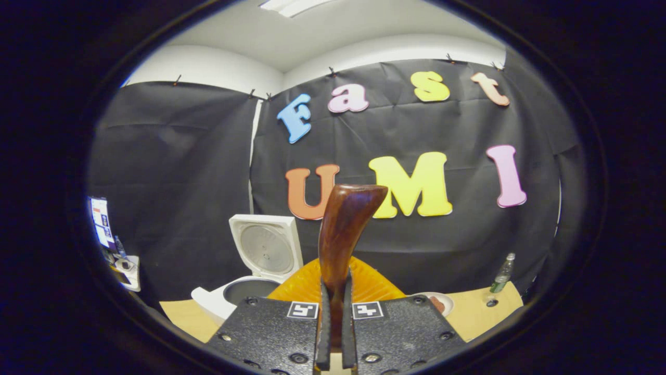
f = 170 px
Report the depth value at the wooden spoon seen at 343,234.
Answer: 0.083 m
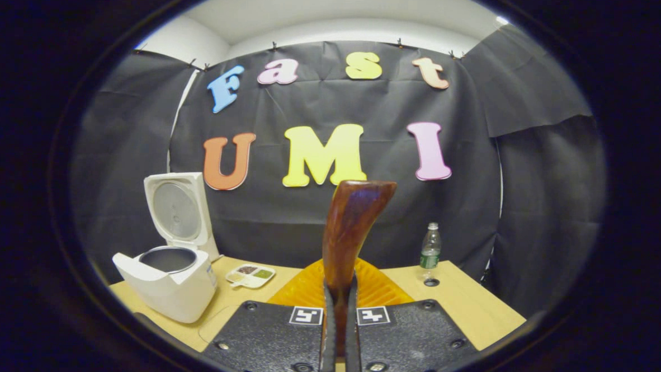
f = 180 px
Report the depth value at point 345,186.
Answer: 0.081 m
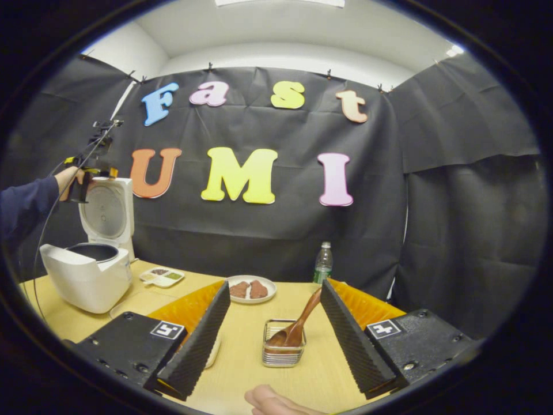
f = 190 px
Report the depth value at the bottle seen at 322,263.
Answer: 0.610 m
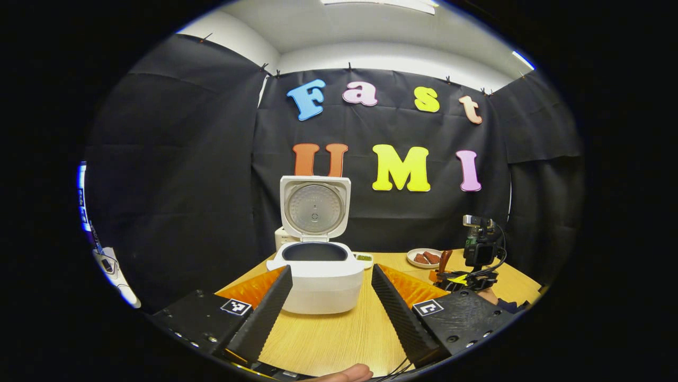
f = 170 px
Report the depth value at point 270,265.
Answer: 0.286 m
